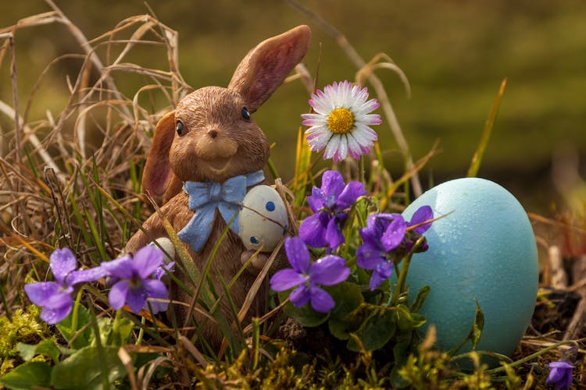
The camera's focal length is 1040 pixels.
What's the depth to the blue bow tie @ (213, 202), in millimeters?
About 298 mm from the camera.
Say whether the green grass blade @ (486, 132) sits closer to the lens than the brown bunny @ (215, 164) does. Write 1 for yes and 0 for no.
0
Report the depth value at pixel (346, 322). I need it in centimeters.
27.7 cm, roughly.
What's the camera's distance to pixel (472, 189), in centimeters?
Pixel (472, 189) sits about 29.6 cm away.
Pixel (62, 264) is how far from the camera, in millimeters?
Around 263 mm.
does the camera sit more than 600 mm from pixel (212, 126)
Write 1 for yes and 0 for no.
0
